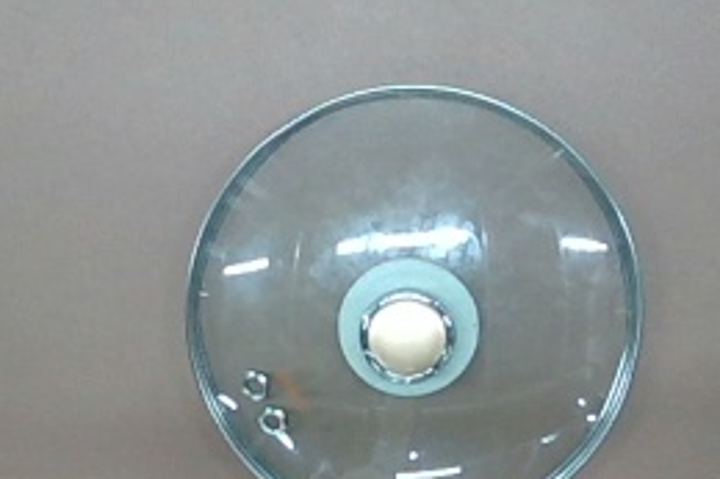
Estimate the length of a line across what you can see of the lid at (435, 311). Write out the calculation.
Actual size ≈ 23.7 cm
Opposite edges: (189, 311), (641, 311)
Size in pixels = 641 - 189 = 452 px
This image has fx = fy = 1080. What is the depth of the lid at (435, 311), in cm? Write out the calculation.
Distance from the camera = focal length * actual size / size in pixels = 1080 * 23.7 / 452 = 56.6 cm
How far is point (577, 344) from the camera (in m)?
0.564
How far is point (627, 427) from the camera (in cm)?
57.0
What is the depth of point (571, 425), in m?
0.572
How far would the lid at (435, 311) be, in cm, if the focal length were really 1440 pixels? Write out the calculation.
Distance from the camera = focal length * actual size / size in pixels = 1440 * 23.7 / 452 = 75.5 cm
